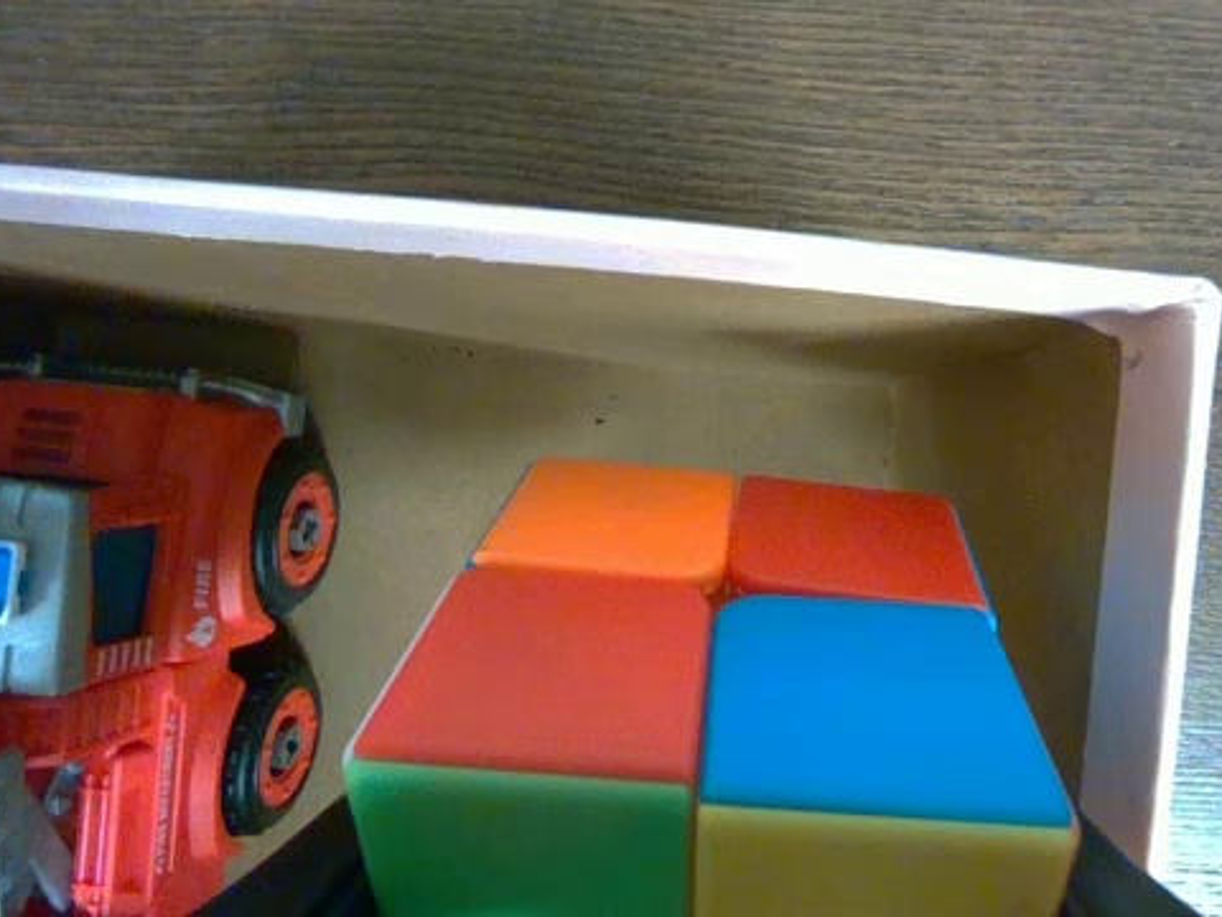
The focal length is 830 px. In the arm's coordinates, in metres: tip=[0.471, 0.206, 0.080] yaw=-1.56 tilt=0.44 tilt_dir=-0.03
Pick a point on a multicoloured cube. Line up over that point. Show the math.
Multicoloured cube: at (568, 793)
Going straight down, the gripper lands at: (670, 759)
Offset right in the image ≈ -0.007 m
Offset up in the image ≈ 0.010 m (measured parallel to the ground, though from here the point appears below the landing spot)
Image right, in the arm's axes = (cos(yaw), sin(yaw)) = (cos(-1.56), sin(-1.56)) = (0.011, -1.000)
Image up, in the arm's axes = (-sin(yaw), cos(yaw)) = (1.000, 0.011)
Move = offset right * image right + offset up * image up = -0.007 * (0.011, -1.000) + 0.010 * (1.000, 0.011) = (0.010, 0.007) m
Target = tip + move = (0.471, 0.206) + (0.010, 0.007) = (0.481, 0.213) m
Length of the move = sqrt(0.010^2 + 0.007^2) = 0.012 m
Lined up already (within 0.02 m)? 0.012 < 0.02, so yes
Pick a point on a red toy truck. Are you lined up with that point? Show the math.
Red toy truck: at (100, 526)
Going straight down, the gripper lands at: (670, 759)
Offset right in the image ≈ -0.082 m
Offset up in the image ≈ 0.025 m
Image right, in the arm's axes = (cos(yaw), sin(yaw)) = (cos(-1.56), sin(-1.56)) = (0.011, -1.000)
Image up, in the arm's axes = (-sin(yaw), cos(yaw)) = (1.000, 0.011)
Move = offset right * image right + offset up * image up = -0.082 * (0.011, -1.000) + 0.025 * (1.000, 0.011) = (0.024, 0.082) m
Target = tip + move = (0.471, 0.206) + (0.024, 0.082) = (0.495, 0.288) m
Length of the move = sqrt(0.024^2 + 0.082^2) = 0.085 m
Lined up (within 0.02 m)? 0.085 >= 0.02, so no
